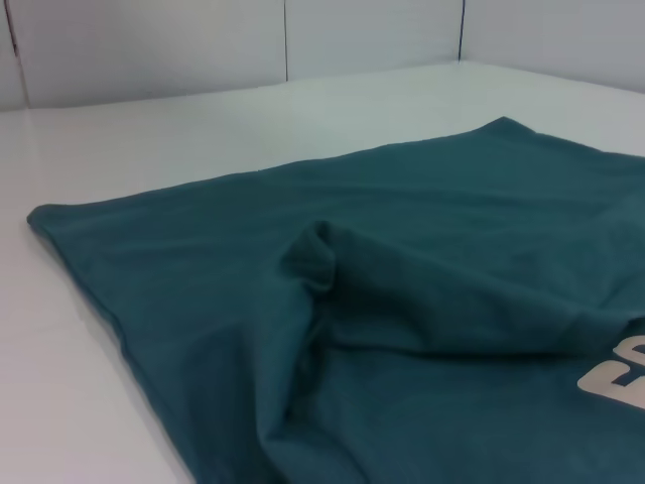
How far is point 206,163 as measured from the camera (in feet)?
2.062

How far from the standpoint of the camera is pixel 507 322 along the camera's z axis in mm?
308

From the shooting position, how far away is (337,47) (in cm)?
105.6

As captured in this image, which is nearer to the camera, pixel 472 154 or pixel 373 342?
pixel 373 342

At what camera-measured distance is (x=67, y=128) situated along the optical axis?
2.502 ft

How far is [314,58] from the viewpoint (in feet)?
3.414

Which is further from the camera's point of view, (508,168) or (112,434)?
(508,168)

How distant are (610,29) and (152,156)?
2.426ft

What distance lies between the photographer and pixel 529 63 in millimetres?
1094

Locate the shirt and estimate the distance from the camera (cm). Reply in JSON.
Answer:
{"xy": [403, 304], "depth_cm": 32.1}

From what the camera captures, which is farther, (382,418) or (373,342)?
(373,342)

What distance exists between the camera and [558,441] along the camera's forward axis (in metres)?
0.264

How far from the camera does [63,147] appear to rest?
689 millimetres

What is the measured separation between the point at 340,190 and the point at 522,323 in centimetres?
27.4

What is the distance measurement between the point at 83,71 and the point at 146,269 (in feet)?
1.838

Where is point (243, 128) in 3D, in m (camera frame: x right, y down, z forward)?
(-0.090, -0.146, 0.761)

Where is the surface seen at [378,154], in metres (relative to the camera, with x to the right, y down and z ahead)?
(0.065, -0.096, 0.642)

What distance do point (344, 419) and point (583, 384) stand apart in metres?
0.119
